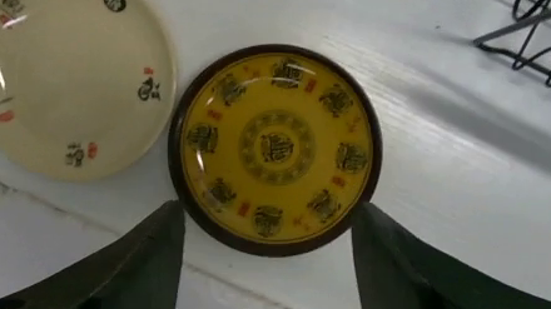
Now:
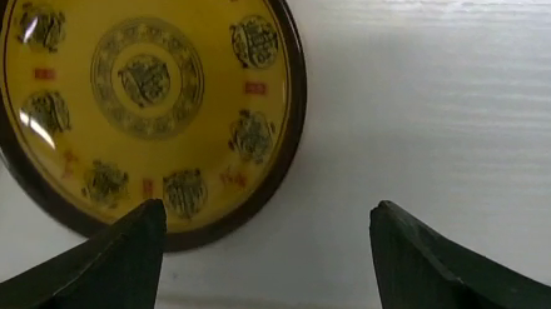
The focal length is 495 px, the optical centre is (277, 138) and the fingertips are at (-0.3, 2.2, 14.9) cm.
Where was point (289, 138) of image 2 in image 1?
[346, 216]
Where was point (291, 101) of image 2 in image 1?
[358, 199]
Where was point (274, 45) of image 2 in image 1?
[362, 165]
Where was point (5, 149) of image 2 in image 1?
[170, 148]
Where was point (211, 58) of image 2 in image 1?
[321, 154]
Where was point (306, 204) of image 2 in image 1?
[337, 254]
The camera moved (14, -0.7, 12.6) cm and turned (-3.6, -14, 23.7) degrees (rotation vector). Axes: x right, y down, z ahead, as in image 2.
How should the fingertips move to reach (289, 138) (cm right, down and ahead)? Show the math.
Match in image 1: (346, 216)
Lens distortion: small
Corrected for the turn = (346, 216) rotated by (3.6, 14, -23.7) degrees = (494, 127)
Shift in x = 494 - 289 = 205 px
Pixels from centre = 494 - 277 = 217 px
Depth = (focal length * move right - pixels from centre * move ahead) / shift = (495 * 14 - 217 * 12.6) / 205 = (6930 - 2734.2) / 205 = 4195.8 / 205 = 20.5 cm
Right of the camera = (x - centre x) * depth / focal length = (289 - 277) * 20.5 / 495 = 0.5 cm
Down from the camera = (y - centre y) * depth / focal length = (138 - 138) * 20.5 / 495 = 0.0 cm
From the fingertips = (right, down, depth) - fingertips = (0.5, 0.0, 20.5) - (-0.3, 2.2, 14.9) = (0.8, -2.2, 5.6) cm
Between the fingers? no
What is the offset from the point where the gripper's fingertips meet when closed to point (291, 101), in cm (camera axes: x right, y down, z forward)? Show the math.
Match in image 1: (358, 199)
Lens distortion: small
Corrected for the turn = (358, 199) rotated by (3.6, 14, -23.7) degrees = (499, 105)
Shift in x = 499 - 291 = 208 px
Pixels from centre = 499 - 277 = 222 px
Depth = (focal length * move right - pixels from centre * move ahead) / shift = (495 * 14 - 222 * 12.6) / 208 = (6930 - 2797.2) / 208 = 4132.8 / 208 = 19.9 cm
Right of the camera = (x - centre x) * depth / focal length = (291 - 277) * 19.9 / 495 = 0.6 cm
Down from the camera = (y - centre y) * depth / focal length = (101 - 138) * 19.9 / 495 = -1.5 cm
From the fingertips = (right, down, depth) - fingertips = (0.6, -1.5, 19.9) - (-0.3, 2.2, 14.9) = (0.9, -3.7, 5.0) cm
Between the fingers? no
